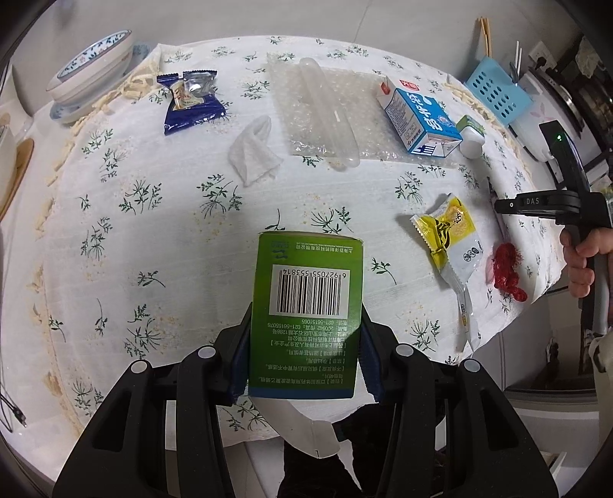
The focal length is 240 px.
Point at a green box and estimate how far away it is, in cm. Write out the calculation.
Location: (307, 287)
Opposite edges: (252, 312), (360, 320)
Span in the image = √((360 - 252)² + (320 - 312)²) = 108 px
Real span ≈ 4.6 cm
Distance from the camera = focal length × real span / span in the image = 240 × 4.6 / 108 = 10.2 cm
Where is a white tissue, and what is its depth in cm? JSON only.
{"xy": [249, 154], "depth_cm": 17.0}
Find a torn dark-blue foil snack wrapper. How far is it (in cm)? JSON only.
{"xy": [194, 104], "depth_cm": 19.8}
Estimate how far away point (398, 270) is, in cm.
19.8
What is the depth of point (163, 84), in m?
0.174
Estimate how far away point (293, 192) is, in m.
0.201
